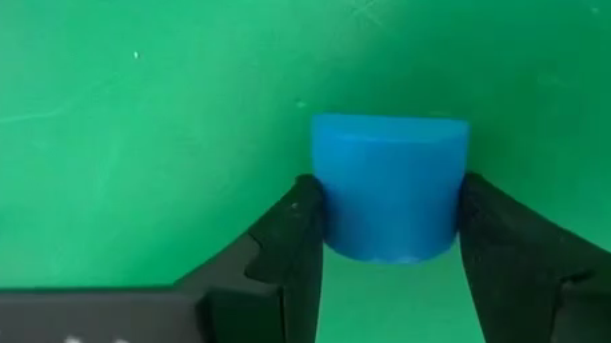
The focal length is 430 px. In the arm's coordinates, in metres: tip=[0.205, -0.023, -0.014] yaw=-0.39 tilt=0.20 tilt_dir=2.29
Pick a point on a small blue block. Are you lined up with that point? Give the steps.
Small blue block: at (390, 183)
Where the gripper would land: (387, 199)
Offset right in the picture ≈ 0.002 m
Offset up in the picture ≈ 0.012 m
Picture right, in the arm's axes = (cos(yaw), sin(yaw)) = (cos(-0.39), sin(-0.39)) = (0.925, -0.380)
Picture up, in the arm's axes = (-sin(yaw), cos(yaw)) = (0.380, 0.925)
Move = offset right * picture right + offset up * picture up = 0.002 * (0.925, -0.380) + 0.012 * (0.380, 0.925) = (0.006, 0.010) m
Goal = tip + move = (0.205, -0.023) + (0.006, 0.010) = (0.211, -0.013) m
Distance to move = sqrt(0.006^2 + 0.010^2) = 0.012 m
Lined up (within 0.02 m)? 0.012 < 0.02, so yes
